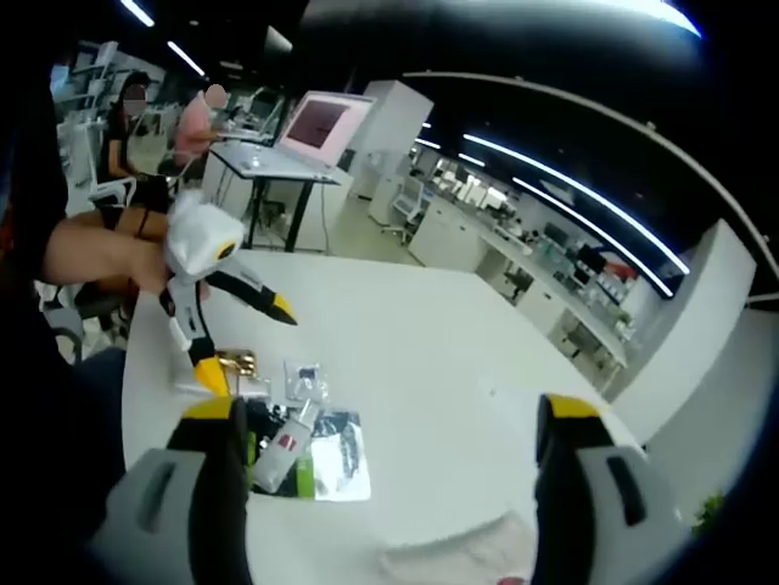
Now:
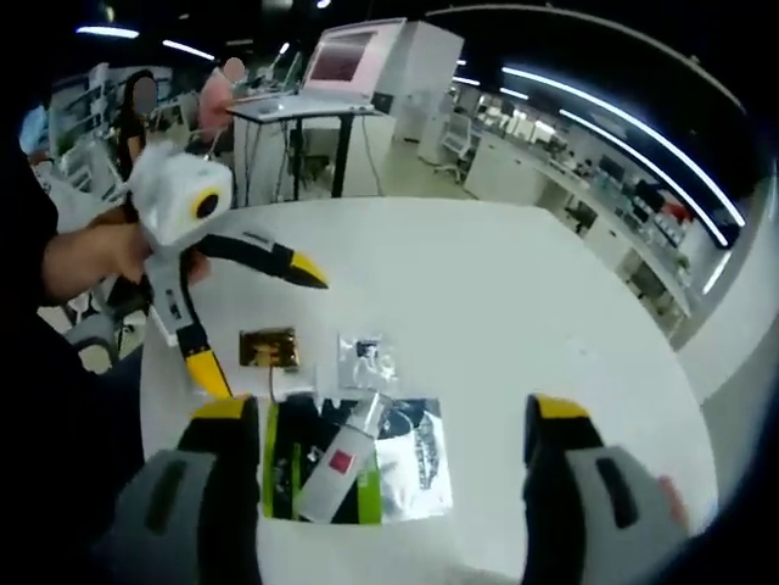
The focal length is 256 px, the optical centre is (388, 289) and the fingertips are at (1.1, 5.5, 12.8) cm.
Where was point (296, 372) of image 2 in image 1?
[256, 381]
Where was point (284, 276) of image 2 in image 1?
[265, 311]
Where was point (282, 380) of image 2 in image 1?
[247, 385]
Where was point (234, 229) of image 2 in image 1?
[234, 269]
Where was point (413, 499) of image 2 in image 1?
[339, 484]
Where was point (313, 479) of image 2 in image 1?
[263, 459]
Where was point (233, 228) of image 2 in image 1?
[233, 268]
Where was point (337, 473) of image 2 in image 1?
[284, 450]
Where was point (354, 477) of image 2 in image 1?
[294, 460]
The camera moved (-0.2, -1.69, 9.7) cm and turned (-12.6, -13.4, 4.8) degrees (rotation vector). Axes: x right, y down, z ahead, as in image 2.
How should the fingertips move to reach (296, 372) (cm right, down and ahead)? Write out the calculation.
In image 1: (256, 381)
Lens distortion: too large to triangulate
Estimated depth ≈ 20.5 cm
Right of the camera ≈ -8.1 cm
Down from the camera ≈ 7.2 cm
Offset = (right, down, depth) - fingertips = (-8.1, 7.2, 20.5) - (1.1, 5.5, 12.8) = (-9.2, 1.7, 7.7) cm
Is that point where the fingertips would close? no
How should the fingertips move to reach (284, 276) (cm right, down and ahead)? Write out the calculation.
In image 1: (265, 311)
Lens distortion: too large to triangulate
Estimated depth ≈ 23.6 cm
Right of the camera ≈ -10.2 cm
Down from the camera ≈ -1.4 cm
Offset = (right, down, depth) - fingertips = (-10.2, -1.4, 23.6) - (1.1, 5.5, 12.8) = (-11.3, -6.9, 10.8) cm
Is that point where the fingertips would close? no
